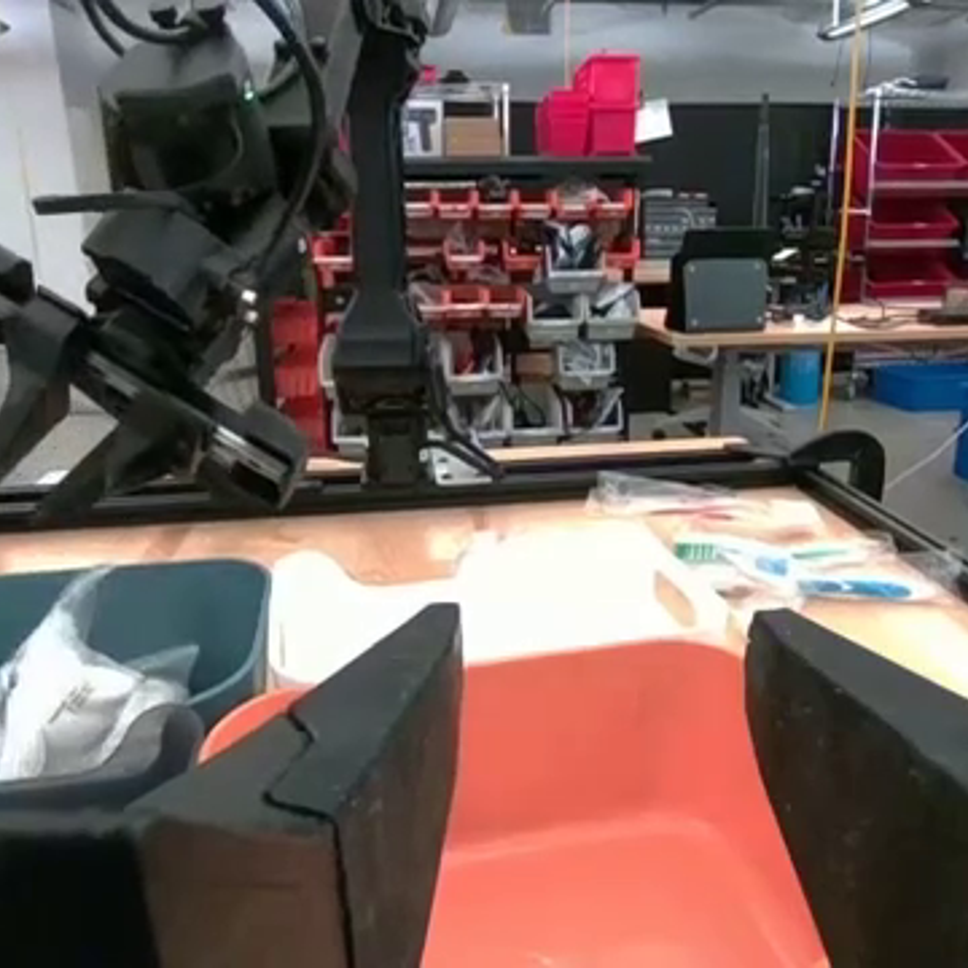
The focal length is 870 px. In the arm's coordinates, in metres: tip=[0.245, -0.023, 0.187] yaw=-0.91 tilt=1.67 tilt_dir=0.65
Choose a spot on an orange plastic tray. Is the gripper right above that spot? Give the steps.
Orange plastic tray: at (614, 864)
Going straight down, the gripper lands: below the picture
Gap right in the picture ≈ 0.028 m
Gap up in the picture ≈ 0.209 m
Picture right, in the arm's axes = (cos(yaw), sin(yaw)) = (cos(-0.91), sin(-0.91)) = (0.614, -0.790)
Picture up, in the arm's axes = (-sin(yaw), cos(yaw)) = (0.790, 0.614)
Move = gap right × picture right + gap up × picture up = 0.028 × (0.614, -0.790) + 0.209 × (0.790, 0.614) = (0.182, 0.106) m
Target = tip + move = (0.245, -0.023) + (0.182, 0.106) = (0.427, 0.083) m
Distance to move = √(0.182² + 0.106²) = 0.211 m
Lined up (within 0.02 m)? 0.211 ≥ 0.02, so no
